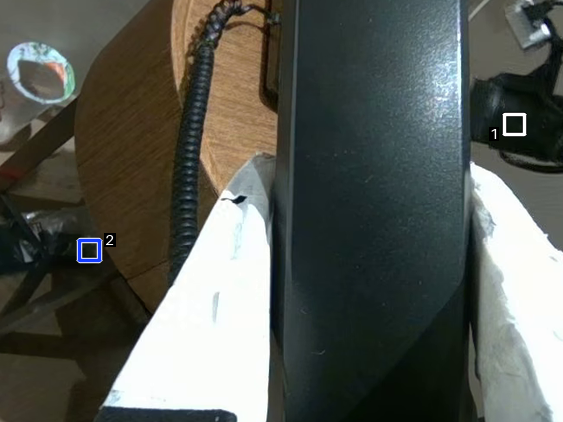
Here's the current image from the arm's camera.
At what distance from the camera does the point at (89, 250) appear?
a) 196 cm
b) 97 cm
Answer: b)
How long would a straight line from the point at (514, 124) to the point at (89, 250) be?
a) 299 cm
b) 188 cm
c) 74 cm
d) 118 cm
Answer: c)
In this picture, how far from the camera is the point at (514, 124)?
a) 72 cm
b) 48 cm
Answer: b)
